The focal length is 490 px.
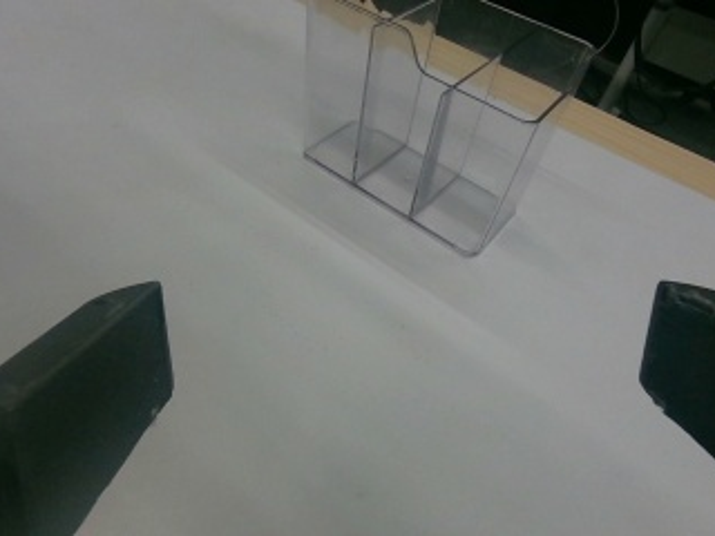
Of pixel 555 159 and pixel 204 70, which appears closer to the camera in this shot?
pixel 555 159

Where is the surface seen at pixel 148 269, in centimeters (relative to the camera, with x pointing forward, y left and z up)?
(23.6, 10.1, -0.1)

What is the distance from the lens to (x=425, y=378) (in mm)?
214

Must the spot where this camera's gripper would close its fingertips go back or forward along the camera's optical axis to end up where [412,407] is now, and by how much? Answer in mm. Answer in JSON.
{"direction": "forward", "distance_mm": 92}

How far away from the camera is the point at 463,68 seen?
26.5 cm

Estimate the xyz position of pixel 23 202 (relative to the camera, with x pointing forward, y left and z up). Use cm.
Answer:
(25.6, 17.7, 3.5)

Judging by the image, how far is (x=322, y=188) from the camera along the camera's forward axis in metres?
0.29

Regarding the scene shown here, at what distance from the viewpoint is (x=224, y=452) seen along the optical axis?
0.18 metres

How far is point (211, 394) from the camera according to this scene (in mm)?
198

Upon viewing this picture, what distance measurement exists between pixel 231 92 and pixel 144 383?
0.30 meters

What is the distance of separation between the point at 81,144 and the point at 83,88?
0.213ft

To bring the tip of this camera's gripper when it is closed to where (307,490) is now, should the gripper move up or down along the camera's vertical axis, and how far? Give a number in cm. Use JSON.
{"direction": "down", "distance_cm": 7.6}

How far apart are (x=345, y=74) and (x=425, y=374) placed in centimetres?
15.2

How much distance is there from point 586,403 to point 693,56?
59.14 inches

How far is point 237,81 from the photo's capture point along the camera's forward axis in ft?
1.16

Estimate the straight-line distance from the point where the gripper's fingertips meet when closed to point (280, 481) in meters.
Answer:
0.11

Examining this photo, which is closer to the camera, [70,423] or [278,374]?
[70,423]

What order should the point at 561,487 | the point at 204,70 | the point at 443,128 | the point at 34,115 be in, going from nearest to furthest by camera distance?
the point at 561,487
the point at 443,128
the point at 34,115
the point at 204,70

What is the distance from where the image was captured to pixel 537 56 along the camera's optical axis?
23.8 centimetres

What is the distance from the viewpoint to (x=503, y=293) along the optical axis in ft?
0.82

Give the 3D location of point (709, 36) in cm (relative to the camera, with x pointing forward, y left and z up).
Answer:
(126.4, -92.7, 60.9)

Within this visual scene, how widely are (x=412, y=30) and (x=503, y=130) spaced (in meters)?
0.08

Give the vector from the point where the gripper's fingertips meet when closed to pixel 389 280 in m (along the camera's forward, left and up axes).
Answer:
(0.136, -0.007, 0.000)

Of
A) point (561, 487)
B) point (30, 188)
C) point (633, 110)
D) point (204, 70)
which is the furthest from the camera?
point (633, 110)

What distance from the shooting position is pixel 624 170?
33.2cm

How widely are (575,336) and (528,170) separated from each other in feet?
0.28
